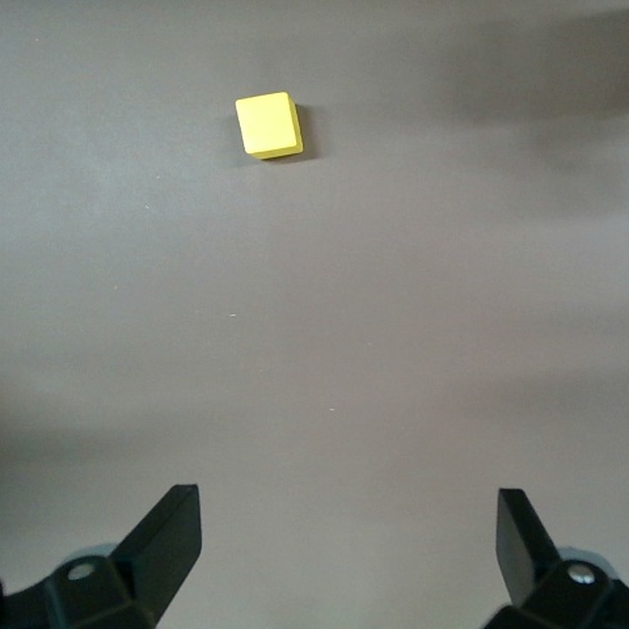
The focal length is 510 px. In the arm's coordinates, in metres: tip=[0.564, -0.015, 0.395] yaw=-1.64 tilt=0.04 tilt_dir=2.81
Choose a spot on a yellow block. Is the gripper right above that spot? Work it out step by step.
Yellow block: at (266, 126)
Spot straight below the gripper: (378, 313)
Gap right in the image ~ -0.100 m
Gap up in the image ~ 0.187 m
Image right, in the arm's axes = (cos(yaw), sin(yaw)) = (cos(-1.64), sin(-1.64)) = (-0.069, -0.998)
Image up, in the arm's axes = (-sin(yaw), cos(yaw)) = (0.998, -0.069)
Move = gap right * image right + gap up * image up = -0.100 * (-0.069, -0.998) + 0.187 * (0.998, -0.069) = (0.194, 0.087) m
New position = tip + move = (0.564, -0.015) + (0.194, 0.087) = (0.758, 0.072) m
Distance to move = sqrt(0.194**2 + 0.087**2) = 0.213 m
Lined up (within 0.02 m)? 0.213 >= 0.02, so no
